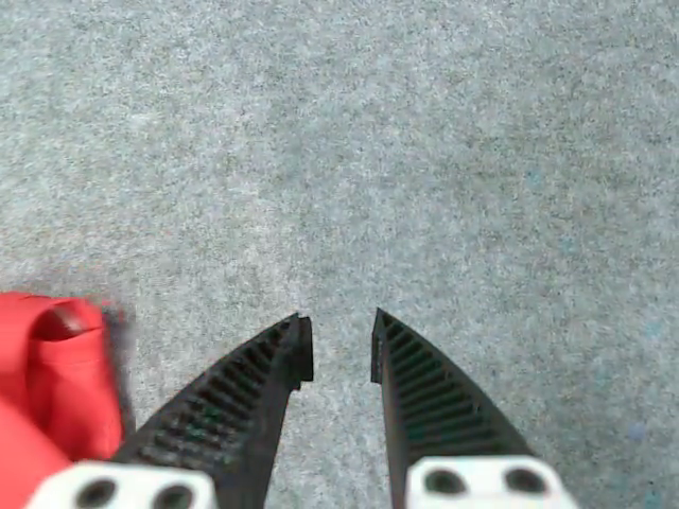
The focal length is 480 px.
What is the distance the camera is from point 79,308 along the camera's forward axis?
0.269 metres

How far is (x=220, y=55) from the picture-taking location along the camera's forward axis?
274 millimetres

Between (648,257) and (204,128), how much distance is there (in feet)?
0.799

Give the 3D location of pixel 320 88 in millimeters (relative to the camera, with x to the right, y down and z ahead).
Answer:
(-7, -90, 270)

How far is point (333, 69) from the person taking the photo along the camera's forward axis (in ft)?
0.885

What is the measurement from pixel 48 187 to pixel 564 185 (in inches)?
11.28

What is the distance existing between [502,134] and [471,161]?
2.2cm

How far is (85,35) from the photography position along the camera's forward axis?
0.287m

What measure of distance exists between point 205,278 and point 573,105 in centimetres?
21.6

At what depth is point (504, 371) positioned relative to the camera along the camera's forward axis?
24.6 cm

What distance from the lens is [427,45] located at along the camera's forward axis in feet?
0.869

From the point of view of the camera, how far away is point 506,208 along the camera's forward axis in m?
0.254

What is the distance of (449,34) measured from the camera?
0.264 meters

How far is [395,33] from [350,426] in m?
0.213

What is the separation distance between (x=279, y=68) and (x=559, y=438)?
0.243 metres

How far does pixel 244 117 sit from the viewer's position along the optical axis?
26.9 centimetres

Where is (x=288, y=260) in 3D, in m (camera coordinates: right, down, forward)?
(-0.024, 0.006, 0.258)

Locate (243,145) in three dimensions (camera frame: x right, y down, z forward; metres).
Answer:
(-0.050, -0.058, 0.268)
